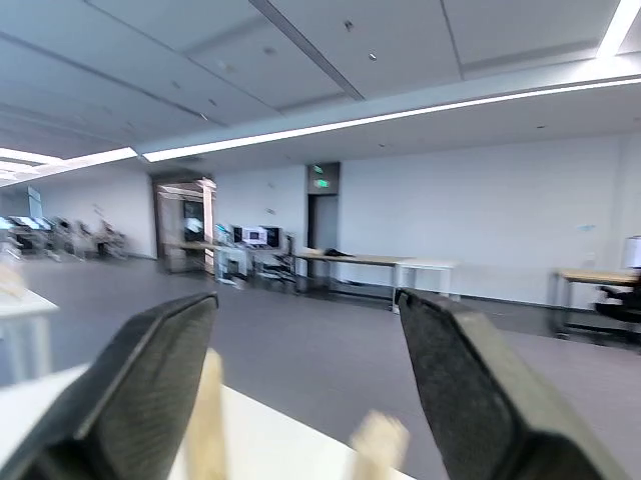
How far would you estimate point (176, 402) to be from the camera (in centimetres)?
7.2

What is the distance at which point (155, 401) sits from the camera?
64 millimetres

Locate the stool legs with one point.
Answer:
[209,419]

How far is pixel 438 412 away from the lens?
0.071 m

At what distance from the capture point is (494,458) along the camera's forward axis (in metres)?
0.056

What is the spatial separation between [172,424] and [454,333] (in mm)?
67

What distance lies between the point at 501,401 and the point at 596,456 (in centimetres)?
1.4

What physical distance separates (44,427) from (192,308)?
0.038 m

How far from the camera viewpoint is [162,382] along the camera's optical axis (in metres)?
0.067

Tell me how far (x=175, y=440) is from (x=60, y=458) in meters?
0.028

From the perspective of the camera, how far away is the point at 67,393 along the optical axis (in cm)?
5.4

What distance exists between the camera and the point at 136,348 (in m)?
0.061

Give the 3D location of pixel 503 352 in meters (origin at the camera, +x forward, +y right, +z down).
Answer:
(0.061, 0.037, 0.018)

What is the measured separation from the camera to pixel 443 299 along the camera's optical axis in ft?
0.264

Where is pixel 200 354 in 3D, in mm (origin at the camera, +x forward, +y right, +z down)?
(86, -33, 26)
